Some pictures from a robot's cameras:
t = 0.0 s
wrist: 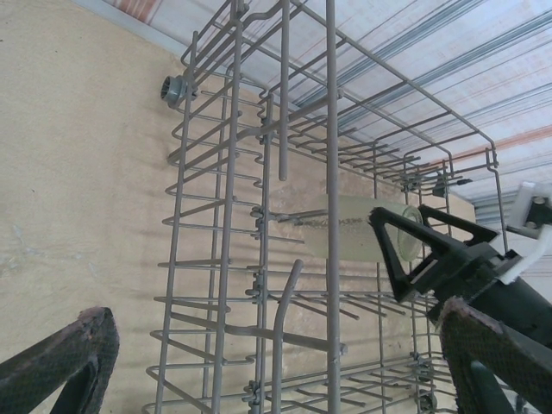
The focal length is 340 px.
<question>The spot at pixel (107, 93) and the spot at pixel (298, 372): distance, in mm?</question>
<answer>Measured point to point, the spot at pixel (107, 93) and the spot at pixel (298, 372) are 388 mm apart.</answer>
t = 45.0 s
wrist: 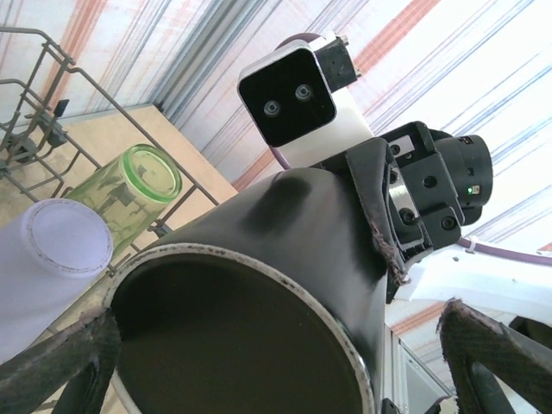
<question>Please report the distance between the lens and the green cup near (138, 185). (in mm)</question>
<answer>The green cup near (138, 185) sits 286 mm from the camera.</answer>
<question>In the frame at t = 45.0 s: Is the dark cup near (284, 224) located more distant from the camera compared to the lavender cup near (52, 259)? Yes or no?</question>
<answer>no</answer>
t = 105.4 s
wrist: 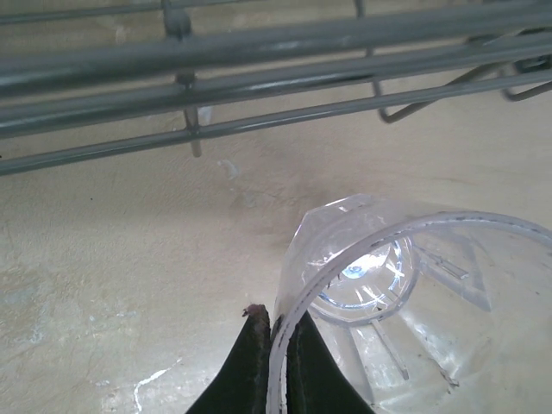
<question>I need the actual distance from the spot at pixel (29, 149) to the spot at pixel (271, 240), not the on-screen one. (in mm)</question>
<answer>As the crow flies, the spot at pixel (29, 149) to the spot at pixel (271, 240) is 150 mm.</answer>
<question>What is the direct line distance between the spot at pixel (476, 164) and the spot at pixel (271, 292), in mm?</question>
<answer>The direct distance between the spot at pixel (476, 164) and the spot at pixel (271, 292) works out to 174 mm.</answer>
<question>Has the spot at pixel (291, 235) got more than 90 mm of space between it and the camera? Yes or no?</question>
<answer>yes</answer>
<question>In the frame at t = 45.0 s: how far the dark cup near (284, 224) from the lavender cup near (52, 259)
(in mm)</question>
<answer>From the dark cup near (284, 224) to the lavender cup near (52, 259) it is 180 mm.</answer>
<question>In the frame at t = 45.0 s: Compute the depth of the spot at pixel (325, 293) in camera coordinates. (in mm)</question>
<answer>Seen from the camera, the spot at pixel (325, 293) lies at a depth of 72 mm.</answer>
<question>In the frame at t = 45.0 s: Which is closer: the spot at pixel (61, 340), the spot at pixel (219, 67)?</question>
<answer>Comparing the spot at pixel (61, 340) with the spot at pixel (219, 67), the nearer to the camera is the spot at pixel (61, 340).</answer>
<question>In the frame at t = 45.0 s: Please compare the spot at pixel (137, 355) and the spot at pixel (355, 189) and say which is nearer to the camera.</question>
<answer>Comparing the spot at pixel (137, 355) and the spot at pixel (355, 189), the smaller distance from the camera belongs to the spot at pixel (137, 355).</answer>
